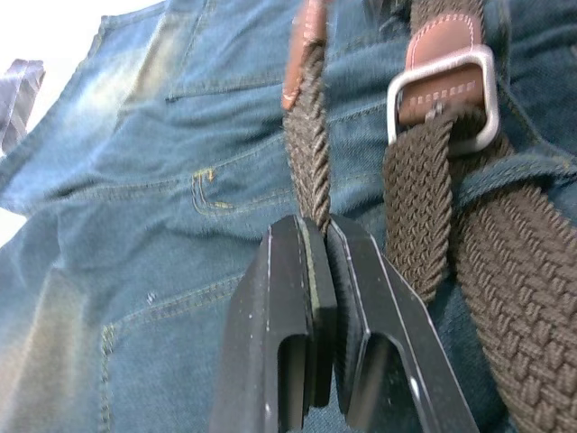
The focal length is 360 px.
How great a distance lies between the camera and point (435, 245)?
0.382ft

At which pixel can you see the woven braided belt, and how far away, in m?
(310, 153), 0.094 m

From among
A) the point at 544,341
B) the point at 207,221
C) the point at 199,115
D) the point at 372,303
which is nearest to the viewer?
the point at 372,303

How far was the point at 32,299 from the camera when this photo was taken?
0.887 ft

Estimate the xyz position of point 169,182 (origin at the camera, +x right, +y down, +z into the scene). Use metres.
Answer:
(-0.083, -0.023, 0.248)

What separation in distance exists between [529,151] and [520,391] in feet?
0.326

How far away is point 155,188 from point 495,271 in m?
0.216

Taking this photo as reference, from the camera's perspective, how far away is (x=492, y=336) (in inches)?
3.77

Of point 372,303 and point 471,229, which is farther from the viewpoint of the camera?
point 471,229

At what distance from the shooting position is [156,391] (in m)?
0.191

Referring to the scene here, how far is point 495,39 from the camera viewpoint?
6.62 inches

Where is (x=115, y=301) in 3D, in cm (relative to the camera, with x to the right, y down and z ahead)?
(-11.2, 5.6, 23.0)

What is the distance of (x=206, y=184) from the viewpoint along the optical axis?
23.1cm

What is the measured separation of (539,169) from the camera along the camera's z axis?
0.391 feet

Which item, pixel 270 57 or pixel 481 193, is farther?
pixel 270 57

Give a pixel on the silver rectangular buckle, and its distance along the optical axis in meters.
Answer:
(443,95), 0.149 meters

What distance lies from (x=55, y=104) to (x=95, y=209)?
0.258 m

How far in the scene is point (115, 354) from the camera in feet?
0.696

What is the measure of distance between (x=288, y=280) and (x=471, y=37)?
0.148m
